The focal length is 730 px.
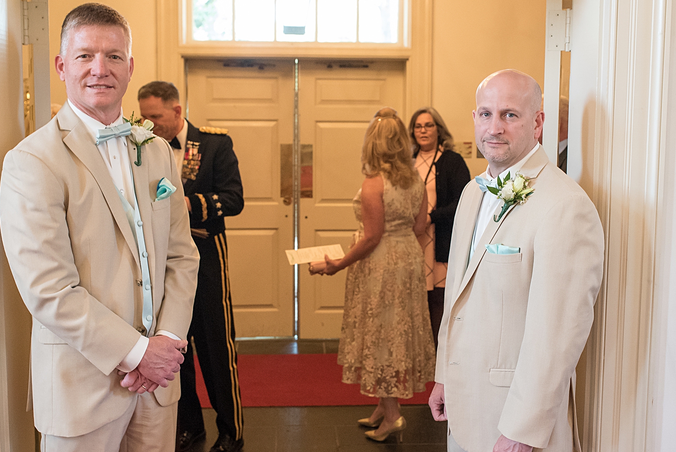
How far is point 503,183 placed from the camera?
189 centimetres

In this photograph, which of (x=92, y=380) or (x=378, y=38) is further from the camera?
(x=378, y=38)

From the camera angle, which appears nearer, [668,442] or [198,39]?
[668,442]

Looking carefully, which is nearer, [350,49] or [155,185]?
[155,185]

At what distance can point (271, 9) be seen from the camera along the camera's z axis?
5626 millimetres

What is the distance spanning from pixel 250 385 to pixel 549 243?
335cm

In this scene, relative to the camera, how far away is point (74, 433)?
1826mm

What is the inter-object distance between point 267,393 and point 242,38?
8.96 ft

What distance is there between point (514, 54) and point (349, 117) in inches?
53.4

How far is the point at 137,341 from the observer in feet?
6.06

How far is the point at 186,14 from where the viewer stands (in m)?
5.60

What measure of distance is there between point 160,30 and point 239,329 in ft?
7.85

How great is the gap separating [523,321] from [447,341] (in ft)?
0.80

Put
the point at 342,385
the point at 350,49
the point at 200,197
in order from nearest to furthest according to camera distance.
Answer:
the point at 200,197
the point at 342,385
the point at 350,49

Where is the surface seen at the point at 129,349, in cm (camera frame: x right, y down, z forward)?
(-52, 31, 183)

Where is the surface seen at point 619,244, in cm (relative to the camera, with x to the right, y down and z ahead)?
(79, 5, 201)

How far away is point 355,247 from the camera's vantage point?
3.64 m

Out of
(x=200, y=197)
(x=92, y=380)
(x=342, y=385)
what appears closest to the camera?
(x=92, y=380)

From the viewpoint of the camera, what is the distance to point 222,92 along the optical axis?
5.77 meters

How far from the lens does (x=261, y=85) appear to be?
19.0ft

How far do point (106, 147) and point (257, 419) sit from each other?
2.57 metres

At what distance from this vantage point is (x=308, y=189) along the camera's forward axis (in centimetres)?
586

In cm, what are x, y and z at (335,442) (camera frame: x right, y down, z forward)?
(-1, 113, 382)
